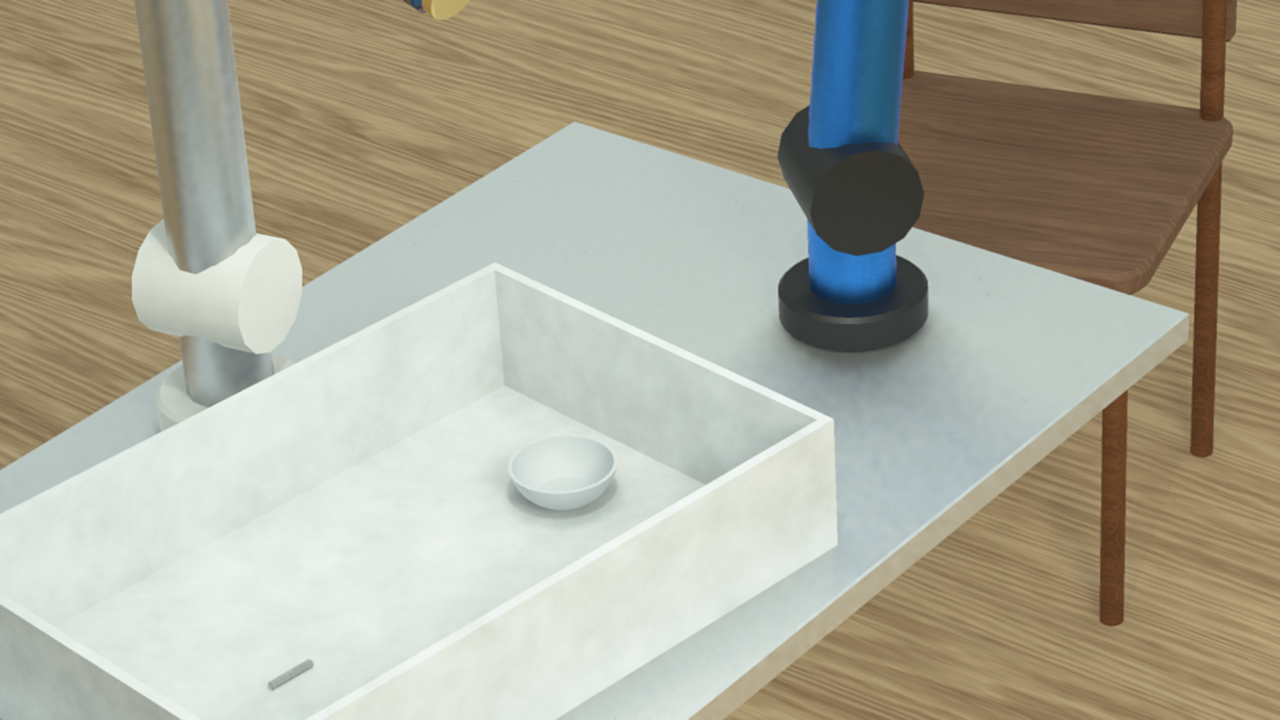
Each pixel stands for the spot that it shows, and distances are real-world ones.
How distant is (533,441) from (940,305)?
445 millimetres

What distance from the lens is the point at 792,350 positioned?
3.174 m

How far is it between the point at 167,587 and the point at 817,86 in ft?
2.326

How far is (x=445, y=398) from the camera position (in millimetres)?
3094

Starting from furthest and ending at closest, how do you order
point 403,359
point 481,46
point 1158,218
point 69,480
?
1. point 481,46
2. point 1158,218
3. point 403,359
4. point 69,480

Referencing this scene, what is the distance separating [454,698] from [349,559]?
32.1 centimetres

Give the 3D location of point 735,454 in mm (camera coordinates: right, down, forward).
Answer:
(79, 78, 2939)

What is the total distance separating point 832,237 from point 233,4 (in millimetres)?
2723

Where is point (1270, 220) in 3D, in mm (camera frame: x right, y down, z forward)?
(861, -191, 4872)

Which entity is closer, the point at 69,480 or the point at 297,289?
the point at 69,480

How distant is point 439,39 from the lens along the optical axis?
551.4 centimetres

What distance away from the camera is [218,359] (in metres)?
3.047

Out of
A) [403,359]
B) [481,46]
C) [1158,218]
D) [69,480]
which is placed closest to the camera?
[69,480]

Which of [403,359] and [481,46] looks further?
[481,46]

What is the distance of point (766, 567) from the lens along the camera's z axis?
2844 millimetres

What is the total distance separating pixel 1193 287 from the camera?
472.5 centimetres

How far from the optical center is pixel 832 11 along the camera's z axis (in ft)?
9.974

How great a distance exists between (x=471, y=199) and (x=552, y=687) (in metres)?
0.860

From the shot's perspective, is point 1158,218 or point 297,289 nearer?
point 297,289

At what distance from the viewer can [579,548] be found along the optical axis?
9.557ft

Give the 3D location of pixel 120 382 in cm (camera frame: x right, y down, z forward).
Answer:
(-67.9, 2.9, 466.4)

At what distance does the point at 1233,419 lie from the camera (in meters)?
4.436

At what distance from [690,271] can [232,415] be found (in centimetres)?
55.9
